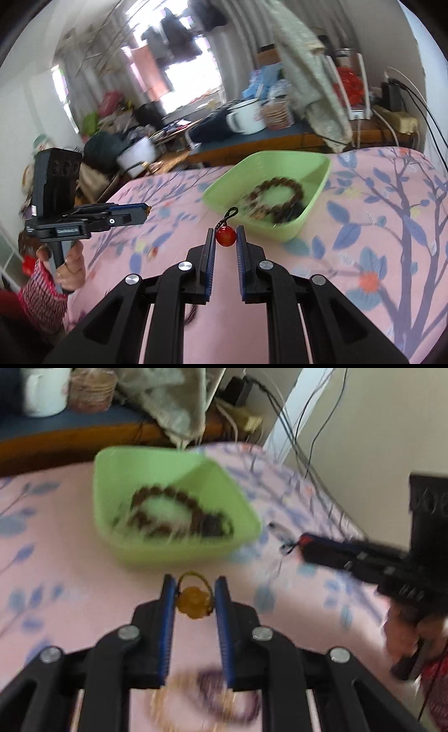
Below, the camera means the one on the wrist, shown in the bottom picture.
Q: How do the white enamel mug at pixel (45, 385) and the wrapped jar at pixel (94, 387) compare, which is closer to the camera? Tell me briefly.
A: The closer one is the white enamel mug.
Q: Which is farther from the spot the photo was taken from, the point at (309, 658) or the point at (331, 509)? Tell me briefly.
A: The point at (331, 509), I'd say.
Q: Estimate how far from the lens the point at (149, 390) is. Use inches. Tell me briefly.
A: Roughly 14.2in from the viewpoint.
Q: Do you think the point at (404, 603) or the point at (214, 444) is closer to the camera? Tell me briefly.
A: the point at (404, 603)
